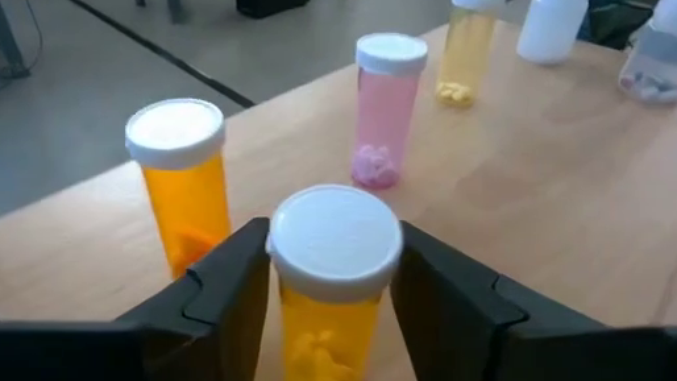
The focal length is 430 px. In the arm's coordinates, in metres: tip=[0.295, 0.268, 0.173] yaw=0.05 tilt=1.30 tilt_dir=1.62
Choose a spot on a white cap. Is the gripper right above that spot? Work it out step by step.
White cap: at (332, 235)
Spot straight below the gripper: (335, 240)
Error right in the image ≈ -0.003 m
Error up in the image ≈ -0.018 m
Image right, in the arm's axes = (cos(yaw), sin(yaw)) = (cos(0.05), sin(0.05)) = (0.999, 0.050)
Image up, in the arm's axes = (-sin(yaw), cos(yaw)) = (-0.050, 0.999)
Move = error right × image right + error up × image up = -0.003 × (0.999, 0.050) + (-0.018) × (-0.050, 0.999) = (-0.002, -0.018) m
Target = tip + move = (0.295, 0.268) + (-0.002, -0.018) = (0.293, 0.250) m
Length of the move = √((-0.002)² + (-0.018)²) = 0.018 m
Lined up (within 0.02 m)? 0.018 < 0.02, so yes
